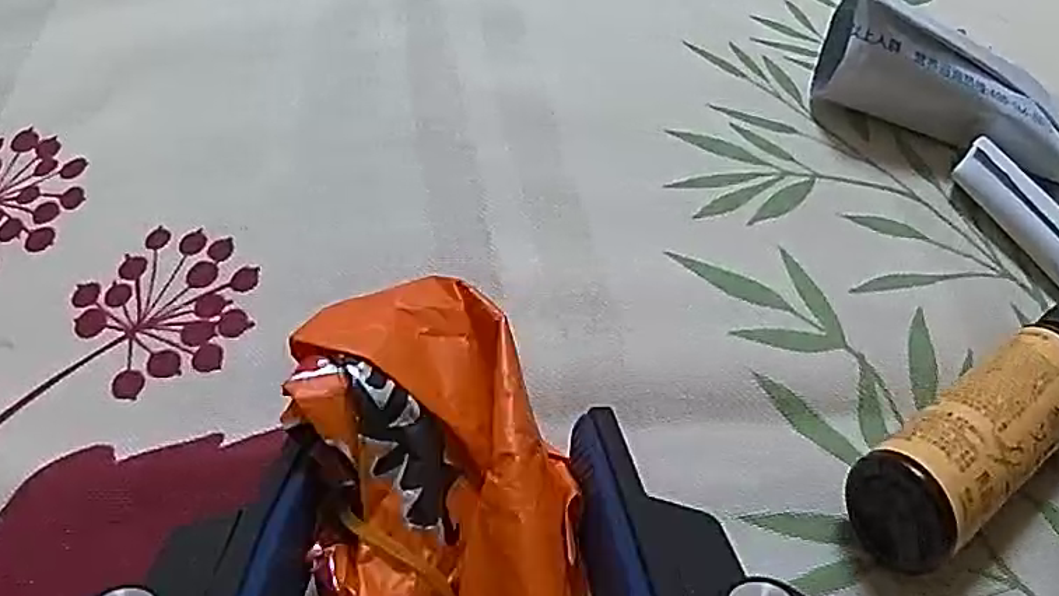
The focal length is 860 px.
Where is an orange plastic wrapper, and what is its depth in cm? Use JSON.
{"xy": [448, 526], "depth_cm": 9.9}
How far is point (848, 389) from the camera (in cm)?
14.9
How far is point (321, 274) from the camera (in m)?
0.17
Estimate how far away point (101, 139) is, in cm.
20.7
